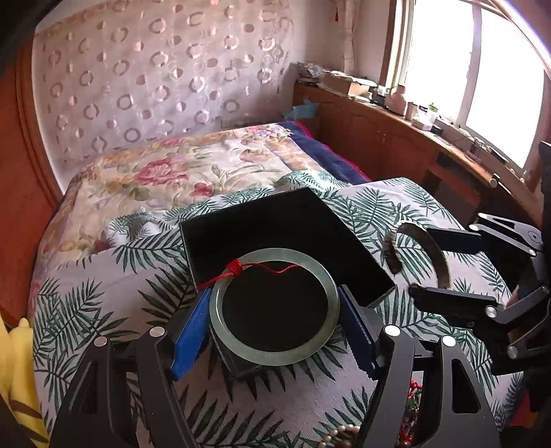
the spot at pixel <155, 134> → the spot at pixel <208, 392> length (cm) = 195.8
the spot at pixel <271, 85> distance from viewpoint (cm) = 163.1
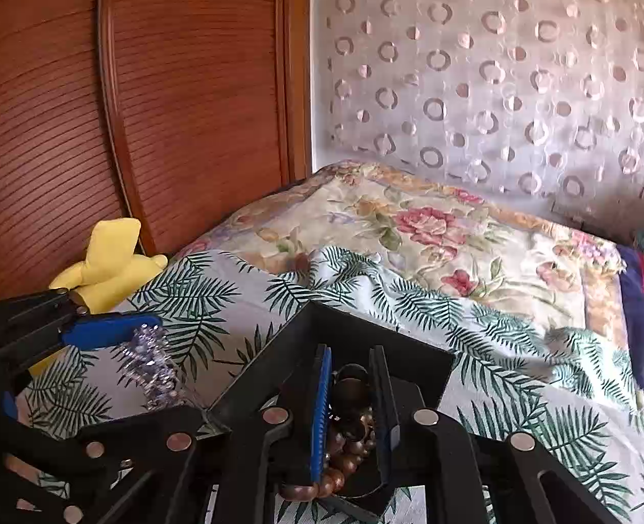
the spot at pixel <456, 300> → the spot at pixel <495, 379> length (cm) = 47.8
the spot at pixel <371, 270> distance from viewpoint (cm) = 73.1
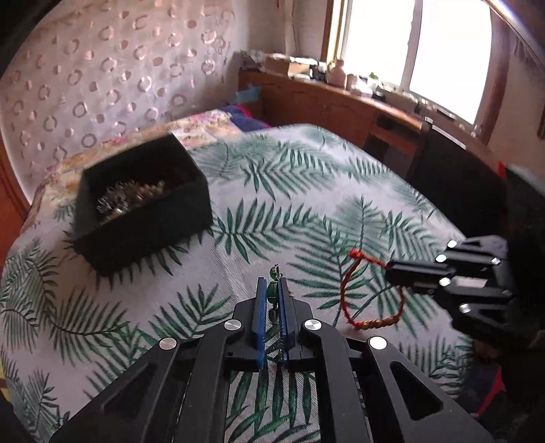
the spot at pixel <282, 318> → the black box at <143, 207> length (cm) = 12.5
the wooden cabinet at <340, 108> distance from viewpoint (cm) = 114.0
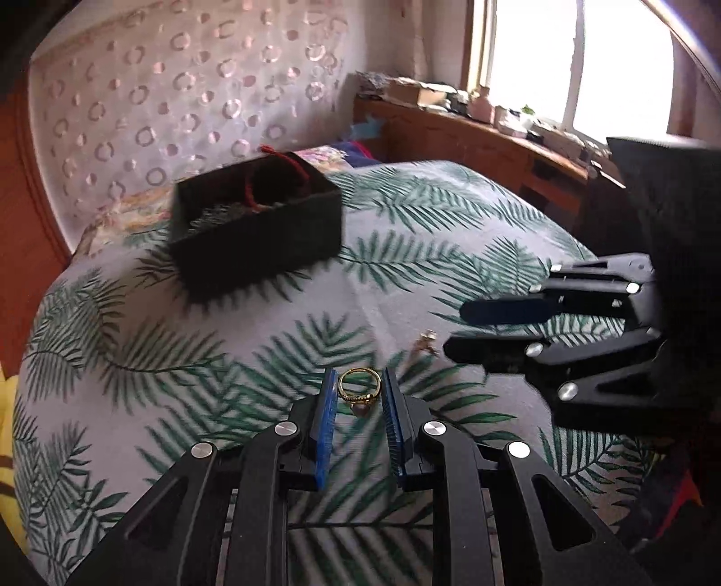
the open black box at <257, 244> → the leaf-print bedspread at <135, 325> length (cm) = 12.0
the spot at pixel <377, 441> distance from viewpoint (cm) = 12.6
